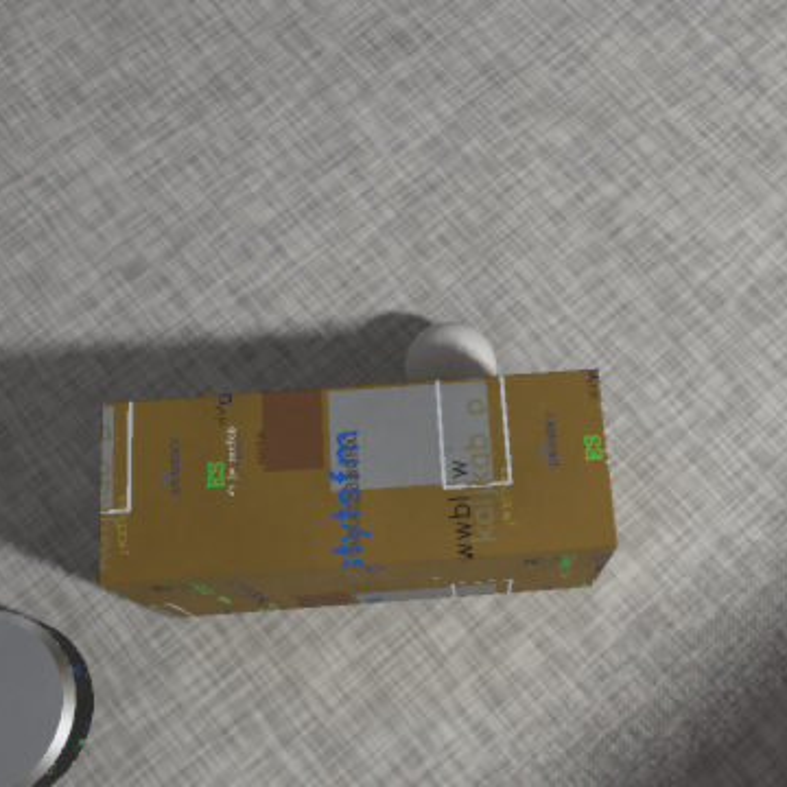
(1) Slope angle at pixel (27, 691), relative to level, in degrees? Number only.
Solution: 0
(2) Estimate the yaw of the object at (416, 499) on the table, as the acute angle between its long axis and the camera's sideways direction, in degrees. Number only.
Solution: 3
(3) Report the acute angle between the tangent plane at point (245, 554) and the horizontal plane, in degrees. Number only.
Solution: 0
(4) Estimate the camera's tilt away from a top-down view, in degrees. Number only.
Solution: 18
